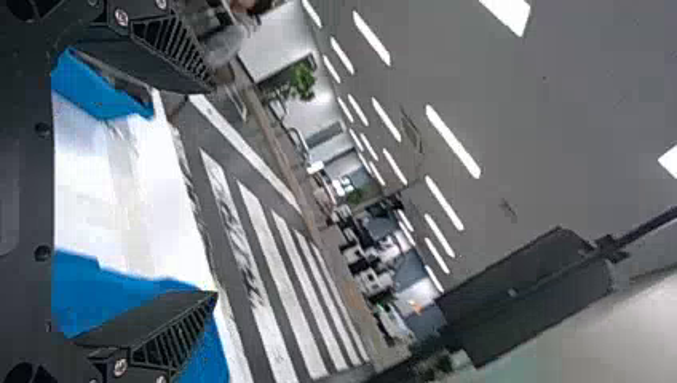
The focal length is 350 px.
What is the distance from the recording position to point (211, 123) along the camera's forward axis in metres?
4.254

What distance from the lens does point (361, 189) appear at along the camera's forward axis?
8.968 meters

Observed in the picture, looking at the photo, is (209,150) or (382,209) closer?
(209,150)

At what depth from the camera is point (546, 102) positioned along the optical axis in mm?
2614

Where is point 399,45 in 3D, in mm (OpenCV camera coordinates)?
(765, -1975, 4720)

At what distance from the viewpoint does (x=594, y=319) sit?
2.003 meters

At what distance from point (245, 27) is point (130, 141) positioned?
173.4 cm

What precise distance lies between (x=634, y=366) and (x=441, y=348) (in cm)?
126.1

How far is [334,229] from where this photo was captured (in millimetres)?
7359

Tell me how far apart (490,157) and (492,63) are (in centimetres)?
127.0

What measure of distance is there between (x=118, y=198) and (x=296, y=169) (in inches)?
297.48

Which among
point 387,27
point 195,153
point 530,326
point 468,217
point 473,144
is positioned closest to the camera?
point 530,326

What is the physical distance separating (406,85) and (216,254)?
12.836 ft

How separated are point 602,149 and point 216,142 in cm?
366.8

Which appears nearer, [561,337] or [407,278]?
[561,337]

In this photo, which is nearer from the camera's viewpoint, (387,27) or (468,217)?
(387,27)

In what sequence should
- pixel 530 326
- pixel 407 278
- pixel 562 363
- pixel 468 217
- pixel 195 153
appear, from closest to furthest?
pixel 530 326
pixel 562 363
pixel 195 153
pixel 468 217
pixel 407 278

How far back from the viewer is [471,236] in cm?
618.9

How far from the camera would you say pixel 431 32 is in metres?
3.752

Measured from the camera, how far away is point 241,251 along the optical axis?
9.818ft

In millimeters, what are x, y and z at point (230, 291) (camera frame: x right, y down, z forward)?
(-793, 712, 2424)

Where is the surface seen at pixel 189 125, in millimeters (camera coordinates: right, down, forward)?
(-1528, -639, 3413)

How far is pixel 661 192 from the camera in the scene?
204.8 cm
